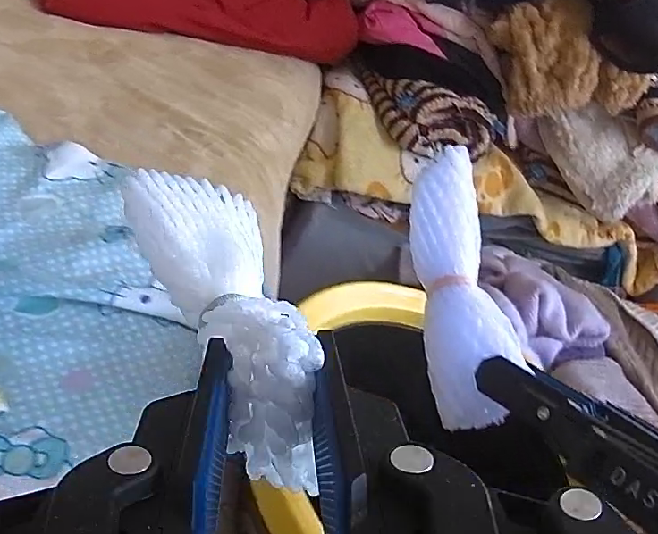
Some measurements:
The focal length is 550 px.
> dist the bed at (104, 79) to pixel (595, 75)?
Roughly 71.1 centimetres.
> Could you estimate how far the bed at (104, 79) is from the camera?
Roughly 54.0 centimetres.
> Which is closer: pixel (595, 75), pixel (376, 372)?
Pixel (376, 372).
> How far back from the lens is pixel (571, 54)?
Roughly 74.4 centimetres.
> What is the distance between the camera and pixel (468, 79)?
Roughly 84.0 centimetres.
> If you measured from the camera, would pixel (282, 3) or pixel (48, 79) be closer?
Pixel (48, 79).
